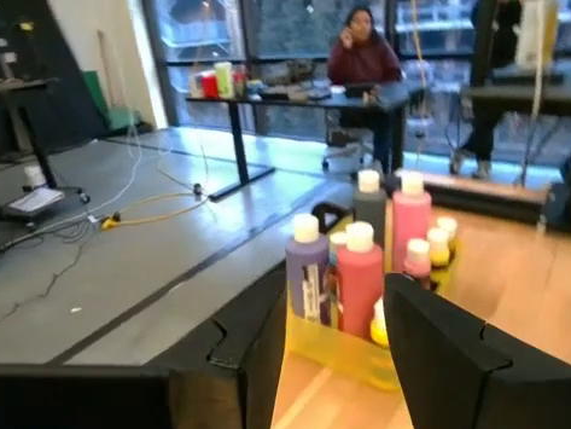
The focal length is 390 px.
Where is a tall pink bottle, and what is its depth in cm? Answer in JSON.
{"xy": [411, 201], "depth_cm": 50.9}
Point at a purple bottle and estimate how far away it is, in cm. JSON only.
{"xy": [307, 245], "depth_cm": 42.4}
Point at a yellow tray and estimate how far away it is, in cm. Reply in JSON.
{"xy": [355, 357], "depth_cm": 41.0}
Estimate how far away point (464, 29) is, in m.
3.116
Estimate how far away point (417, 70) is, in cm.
341.1
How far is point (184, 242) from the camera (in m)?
2.515
